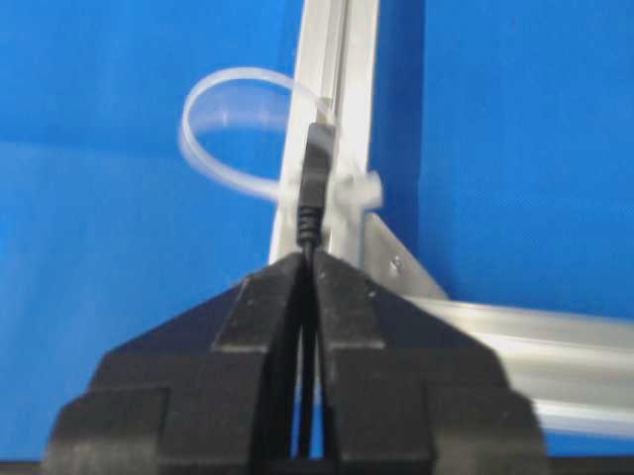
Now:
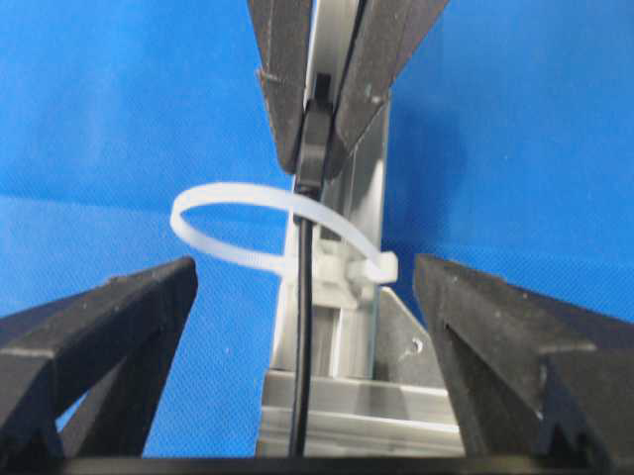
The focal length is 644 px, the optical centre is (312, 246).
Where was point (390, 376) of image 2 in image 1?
hidden
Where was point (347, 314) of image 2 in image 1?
[336, 232]
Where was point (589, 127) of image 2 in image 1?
[563, 88]
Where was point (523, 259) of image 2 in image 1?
[500, 201]
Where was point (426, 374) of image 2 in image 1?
[407, 288]
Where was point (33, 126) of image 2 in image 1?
[53, 79]
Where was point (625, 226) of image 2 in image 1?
[594, 174]
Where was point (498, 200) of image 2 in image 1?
[478, 150]
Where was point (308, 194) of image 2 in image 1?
moved
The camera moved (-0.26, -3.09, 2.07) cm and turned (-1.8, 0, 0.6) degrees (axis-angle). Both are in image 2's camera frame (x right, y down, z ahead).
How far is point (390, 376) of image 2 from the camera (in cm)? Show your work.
Match in image 1: hidden, so can't triangulate
Depth: about 18.7 cm
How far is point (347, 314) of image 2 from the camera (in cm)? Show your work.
Match in image 1: (336, 232)
Lens distortion: small
Without the rotation = (336, 232) rotated by (1.8, 0, -0.6) degrees = (336, 211)
Shift in y = 211 - 314 = -103 px
Pixels from centre = 211 - 246 = -35 px
Depth = (focal length * move down - pixels from centre * move ahead) / shift = (644 * (-3.09) - (-35) * 2.07) / (-103) = (-1989.96 - (-72.45)) / (-103) = -1917.51 / (-103) = 18.6 cm
